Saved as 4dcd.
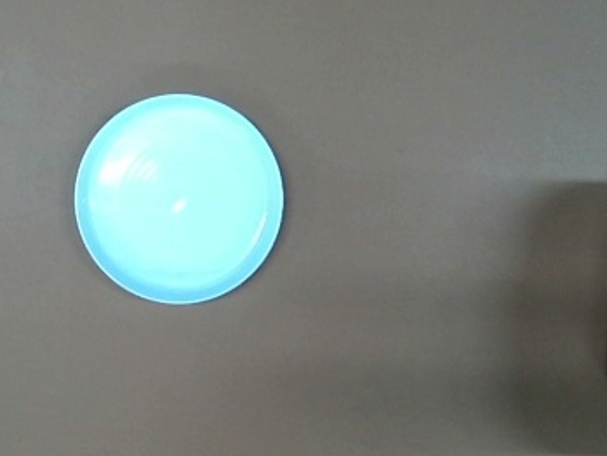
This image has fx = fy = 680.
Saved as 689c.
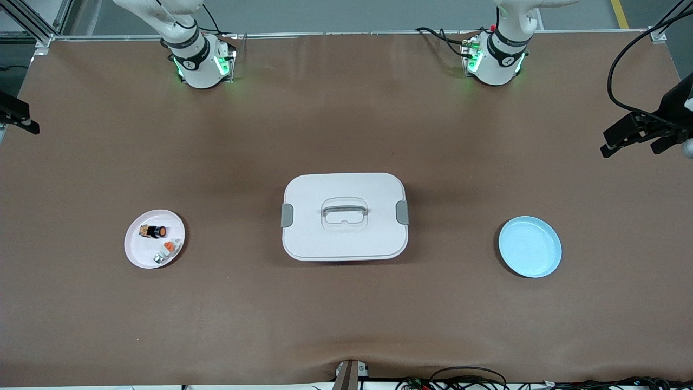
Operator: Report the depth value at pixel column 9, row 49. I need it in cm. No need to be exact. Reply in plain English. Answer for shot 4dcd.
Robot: About 59cm from the camera.
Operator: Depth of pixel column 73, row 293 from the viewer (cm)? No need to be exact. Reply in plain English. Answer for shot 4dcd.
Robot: Around 60cm.
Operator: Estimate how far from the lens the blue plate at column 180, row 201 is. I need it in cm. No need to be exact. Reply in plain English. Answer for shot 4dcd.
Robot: That's 60cm.
